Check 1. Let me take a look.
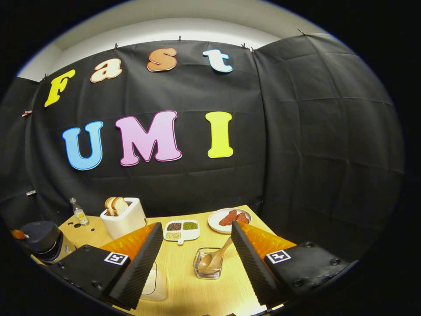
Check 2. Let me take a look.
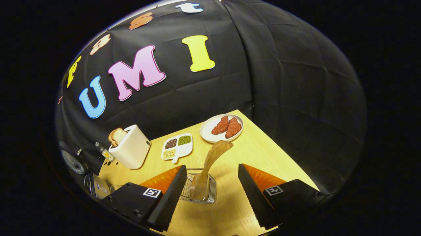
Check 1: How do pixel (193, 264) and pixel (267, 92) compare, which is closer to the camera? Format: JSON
{"estimate": "pixel (193, 264)"}
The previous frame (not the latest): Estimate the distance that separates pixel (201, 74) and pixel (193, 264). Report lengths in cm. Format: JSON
{"estimate_cm": 112.7}
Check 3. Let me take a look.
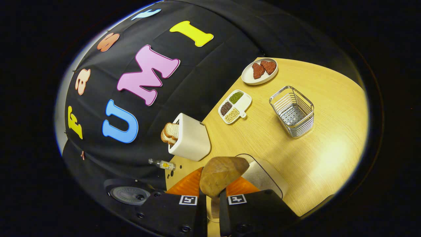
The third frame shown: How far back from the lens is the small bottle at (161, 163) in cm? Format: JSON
{"estimate_cm": 58.7}
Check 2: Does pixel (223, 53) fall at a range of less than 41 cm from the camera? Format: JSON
{"estimate": false}
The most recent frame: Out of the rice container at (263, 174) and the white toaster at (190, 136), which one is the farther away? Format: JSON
{"estimate": "white toaster"}
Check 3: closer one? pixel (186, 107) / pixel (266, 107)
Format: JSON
{"estimate": "pixel (266, 107)"}
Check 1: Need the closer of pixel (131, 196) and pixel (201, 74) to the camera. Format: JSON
{"estimate": "pixel (131, 196)"}
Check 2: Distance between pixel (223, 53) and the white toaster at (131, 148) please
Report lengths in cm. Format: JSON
{"estimate_cm": 85.9}
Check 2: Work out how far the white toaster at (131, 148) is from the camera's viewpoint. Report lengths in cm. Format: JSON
{"estimate_cm": 36.9}
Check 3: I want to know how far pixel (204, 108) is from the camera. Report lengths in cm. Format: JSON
{"estimate_cm": 72.0}
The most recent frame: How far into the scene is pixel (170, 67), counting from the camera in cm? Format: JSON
{"estimate_cm": 53.2}
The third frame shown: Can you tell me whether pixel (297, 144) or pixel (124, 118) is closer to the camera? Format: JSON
{"estimate": "pixel (297, 144)"}
